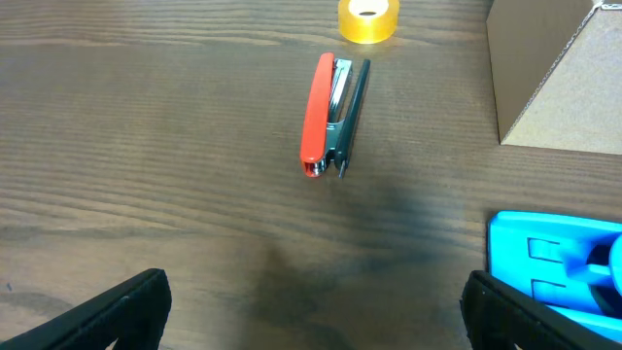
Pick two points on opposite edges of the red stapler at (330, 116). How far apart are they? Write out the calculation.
True size ≈ 3.6 cm
Edge pixels: (307, 111), (357, 122)
Size in the image = √((357 − 307)² + (122 − 111)²) = 51 px
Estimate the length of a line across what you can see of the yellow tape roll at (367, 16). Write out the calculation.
True size ≈ 5.0 cm
Edge pixels: (338, 21), (397, 21)
Size in the image = 397 − 338 = 59 px
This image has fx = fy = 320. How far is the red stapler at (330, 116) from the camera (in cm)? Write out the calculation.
Distance = focal length × true size ÷ size in the image = 320 × 3.6 ÷ 51 = 22.6 cm
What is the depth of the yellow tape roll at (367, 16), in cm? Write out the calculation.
Distance = focal length × true size ÷ size in the image = 320 × 5.0 ÷ 59 = 27.1 cm
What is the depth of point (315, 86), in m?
0.22
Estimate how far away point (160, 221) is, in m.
0.21
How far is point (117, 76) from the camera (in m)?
0.29
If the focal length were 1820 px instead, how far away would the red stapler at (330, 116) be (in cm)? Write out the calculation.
Distance = focal length × true size ÷ size in the image = 1820 × 3.6 ÷ 51 = 128.5 cm
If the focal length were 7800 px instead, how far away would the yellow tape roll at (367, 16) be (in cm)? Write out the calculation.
Distance = focal length × true size ÷ size in the image = 7800 × 5.0 ÷ 59 = 661.0 cm
